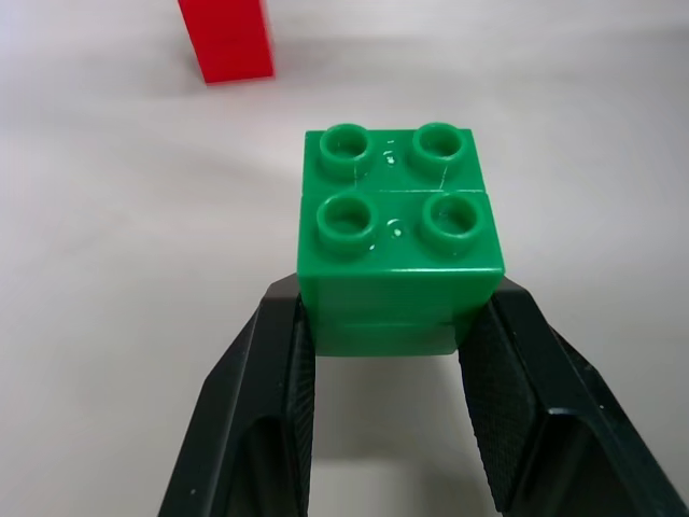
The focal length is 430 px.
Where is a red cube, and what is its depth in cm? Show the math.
Pixel: (227, 40)
Endpoints: (192, 43), (267, 33)
Size in the image = √((267 − 192)² + (43 − 33)²) = 76 px
Actual size ≈ 3.0 cm
Depth = focal length × actual size ÷ size in the image = 430 × 3.0 ÷ 76 = 17.0 cm
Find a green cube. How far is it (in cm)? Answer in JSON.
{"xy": [399, 242], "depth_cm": 7.0}
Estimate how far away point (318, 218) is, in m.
0.068
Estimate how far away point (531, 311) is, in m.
0.072
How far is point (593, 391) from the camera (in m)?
0.061
